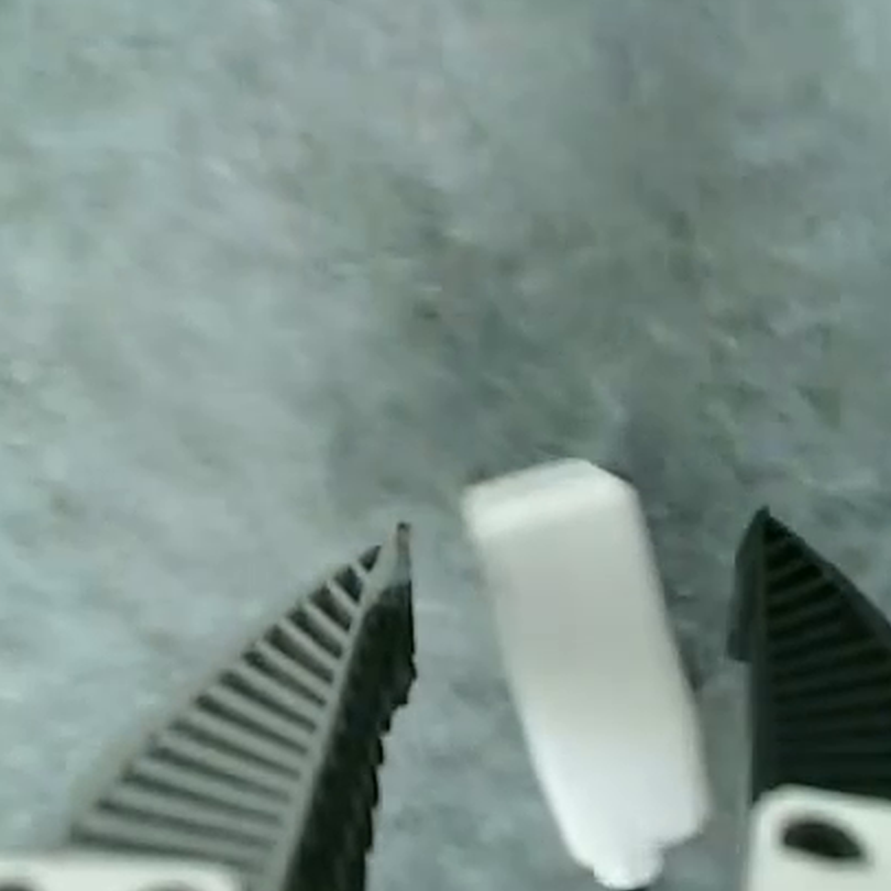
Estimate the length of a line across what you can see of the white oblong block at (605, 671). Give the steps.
True size ≈ 2.3 cm
Endpoints: (511, 698), (678, 651)
Size in the image = √((678 − 511)² + (698 − 651)²) = 173 px
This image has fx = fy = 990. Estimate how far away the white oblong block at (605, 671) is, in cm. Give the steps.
Depth = focal length × true size ÷ size in the image = 990 × 2.3 ÷ 173 = 13.2 cm
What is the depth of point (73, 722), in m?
0.16
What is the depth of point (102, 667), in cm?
16.0
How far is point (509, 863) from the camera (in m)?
0.15
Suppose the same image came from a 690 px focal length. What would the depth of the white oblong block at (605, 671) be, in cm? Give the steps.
Depth = focal length × true size ÷ size in the image = 690 × 2.3 ÷ 173 = 9.2 cm
